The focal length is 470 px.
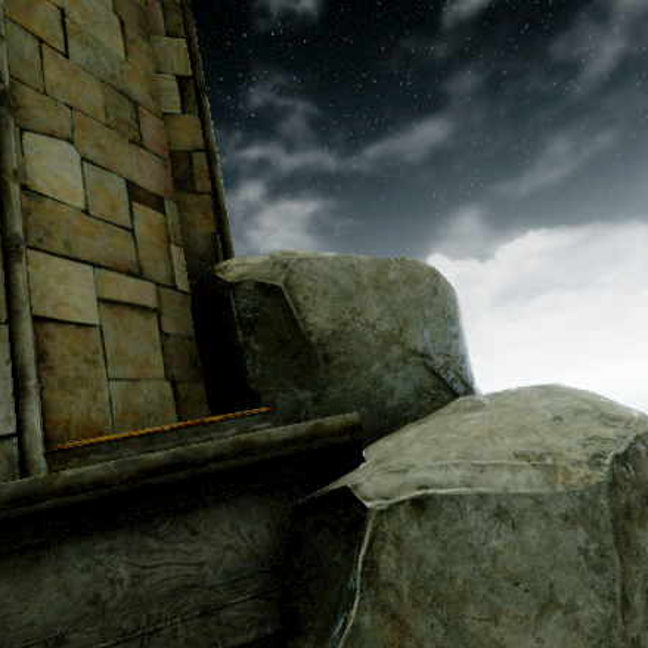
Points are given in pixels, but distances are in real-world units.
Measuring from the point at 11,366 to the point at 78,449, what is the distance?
1.79 ft

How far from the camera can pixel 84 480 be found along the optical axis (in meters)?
2.25

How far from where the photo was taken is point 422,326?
4.12 m

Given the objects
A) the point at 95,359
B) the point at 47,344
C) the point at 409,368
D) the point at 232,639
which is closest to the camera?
the point at 232,639

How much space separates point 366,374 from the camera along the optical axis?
3612 millimetres

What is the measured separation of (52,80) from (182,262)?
1.52 meters

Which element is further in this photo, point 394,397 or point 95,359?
point 394,397

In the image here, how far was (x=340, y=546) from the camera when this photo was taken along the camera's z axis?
2300 millimetres

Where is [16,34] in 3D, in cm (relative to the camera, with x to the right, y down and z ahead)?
(-204, -193, 337)

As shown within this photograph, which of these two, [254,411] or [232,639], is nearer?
[232,639]

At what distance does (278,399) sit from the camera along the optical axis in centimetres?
340

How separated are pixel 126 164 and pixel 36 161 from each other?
0.82m

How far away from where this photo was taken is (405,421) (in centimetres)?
375

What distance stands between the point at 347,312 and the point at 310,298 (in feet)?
1.05

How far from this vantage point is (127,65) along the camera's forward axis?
14.2 feet

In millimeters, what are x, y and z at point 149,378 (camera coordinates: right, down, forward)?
(-1249, 402, 3491)

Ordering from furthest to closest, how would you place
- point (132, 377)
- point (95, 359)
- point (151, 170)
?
point (151, 170)
point (132, 377)
point (95, 359)

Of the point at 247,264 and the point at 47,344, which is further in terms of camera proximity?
the point at 247,264

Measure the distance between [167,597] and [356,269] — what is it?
8.36 ft

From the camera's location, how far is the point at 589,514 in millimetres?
2185

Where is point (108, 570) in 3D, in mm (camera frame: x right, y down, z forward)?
(-1033, 1193, 2303)

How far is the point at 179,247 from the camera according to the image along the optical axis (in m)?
4.22

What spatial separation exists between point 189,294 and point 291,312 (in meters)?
1.21
